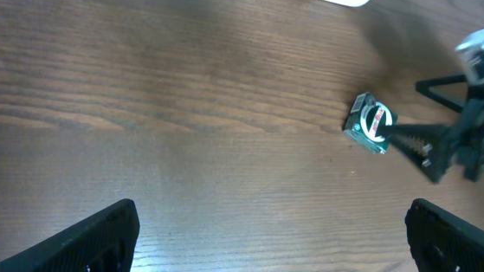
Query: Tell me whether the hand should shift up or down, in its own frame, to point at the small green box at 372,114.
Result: Down
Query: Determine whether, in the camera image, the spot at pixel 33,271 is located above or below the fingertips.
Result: Below
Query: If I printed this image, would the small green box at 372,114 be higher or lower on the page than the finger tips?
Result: Higher
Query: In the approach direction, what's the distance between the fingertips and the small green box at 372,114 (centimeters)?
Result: 27.7 centimeters
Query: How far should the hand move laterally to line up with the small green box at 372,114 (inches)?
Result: Right: 5.6 inches
